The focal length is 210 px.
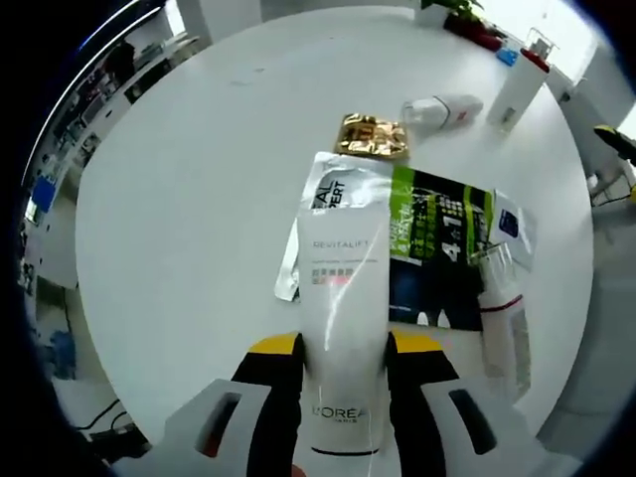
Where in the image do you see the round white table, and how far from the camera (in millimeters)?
(179,199), 158 millimeters

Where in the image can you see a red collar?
(535, 60)

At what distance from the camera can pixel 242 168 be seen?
0.540 ft

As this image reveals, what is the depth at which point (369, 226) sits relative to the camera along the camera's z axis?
114 mm

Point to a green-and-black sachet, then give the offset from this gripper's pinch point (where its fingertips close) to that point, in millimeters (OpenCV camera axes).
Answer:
(437, 253), offset (72, -44, 10)

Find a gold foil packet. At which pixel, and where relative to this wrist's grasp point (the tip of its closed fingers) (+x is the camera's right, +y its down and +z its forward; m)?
[372,136], offset (0.033, -0.147, 0.045)

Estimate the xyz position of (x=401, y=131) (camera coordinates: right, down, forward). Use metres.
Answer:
(0.061, -0.108, 0.173)

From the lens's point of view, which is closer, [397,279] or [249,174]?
[397,279]

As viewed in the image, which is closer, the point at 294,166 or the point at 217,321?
the point at 217,321

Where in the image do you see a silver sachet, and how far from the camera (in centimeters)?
(291, 260), 13.6 centimeters

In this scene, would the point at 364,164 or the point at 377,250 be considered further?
the point at 364,164

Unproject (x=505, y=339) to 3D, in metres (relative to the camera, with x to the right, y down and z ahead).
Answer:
(0.106, 0.060, 0.091)

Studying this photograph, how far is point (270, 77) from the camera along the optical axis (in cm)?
22.2

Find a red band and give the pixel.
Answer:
(507, 304)

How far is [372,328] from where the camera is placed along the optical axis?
0.101 m

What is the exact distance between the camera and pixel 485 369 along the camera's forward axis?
109mm

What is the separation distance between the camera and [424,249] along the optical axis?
135 millimetres

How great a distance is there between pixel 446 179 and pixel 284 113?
0.569 ft

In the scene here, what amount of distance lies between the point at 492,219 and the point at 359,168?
0.401ft

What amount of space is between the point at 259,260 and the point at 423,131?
19.1 centimetres

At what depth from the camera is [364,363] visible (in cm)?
9.6

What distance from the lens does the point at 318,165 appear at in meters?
0.160

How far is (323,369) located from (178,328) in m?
0.122
